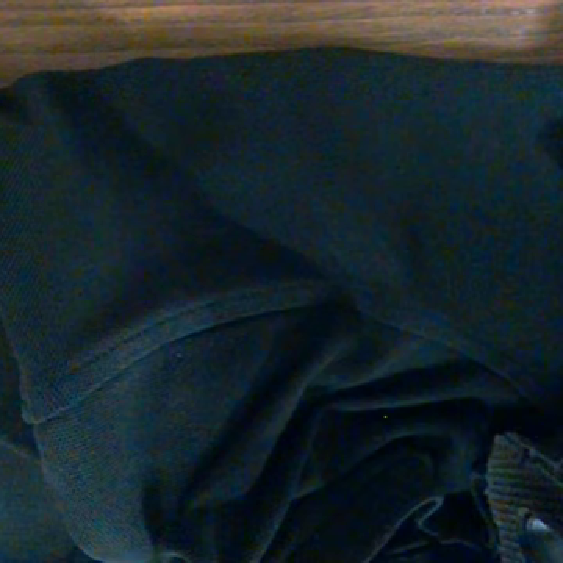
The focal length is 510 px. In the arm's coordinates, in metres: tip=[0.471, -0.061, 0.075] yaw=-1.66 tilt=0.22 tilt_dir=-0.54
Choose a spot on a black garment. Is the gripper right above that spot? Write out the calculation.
Black garment: at (283, 271)
Going straight down, the gripper lands at: (229, 370)
Error right in the picture: about 0.016 m
Error up in the picture: about 0.025 m
Picture right, in the arm's axes = (cos(yaw), sin(yaw)) = (cos(-1.66), sin(-1.66)) = (-0.089, -0.996)
Picture up, in the arm's axes = (-sin(yaw), cos(yaw)) = (0.996, -0.089)
Move = error right * picture right + error up * picture up = 0.016 * (-0.089, -0.996) + 0.025 * (0.996, -0.089) = (0.023, -0.018) m
Goal = tip + move = (0.471, -0.061) + (0.023, -0.018) = (0.494, -0.079) m
Distance to move = sqrt(0.023^2 + (-0.018)^2) = 0.029 m
Lined up (within 0.02 m)? 0.029 >= 0.02, so no
